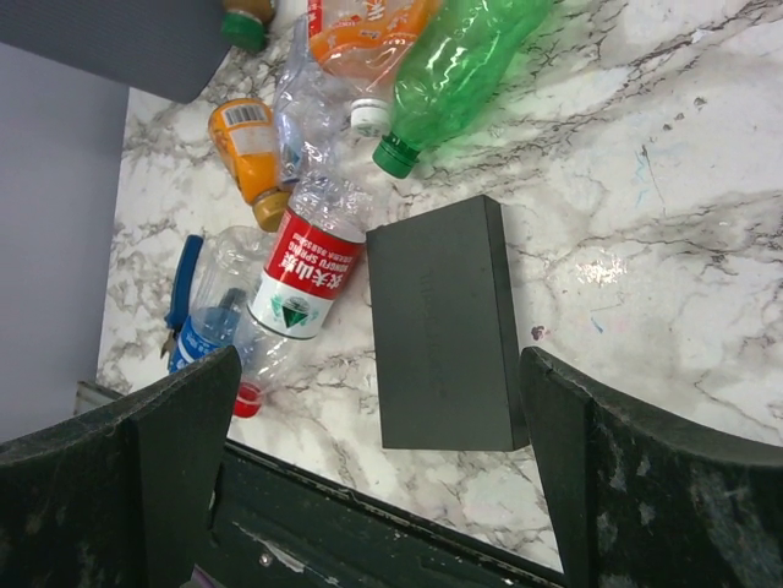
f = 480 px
**Question:** How far in front of the end effector tip, along its axis, is the green bottle? (in centimeters) No need to be exact.
**Answer:** 22 cm more.

**Question:** how far is the green bottle off the gripper centerline, left or right? (in centimeters) No need to be exact.
**Answer:** Best guess: 4 cm right.

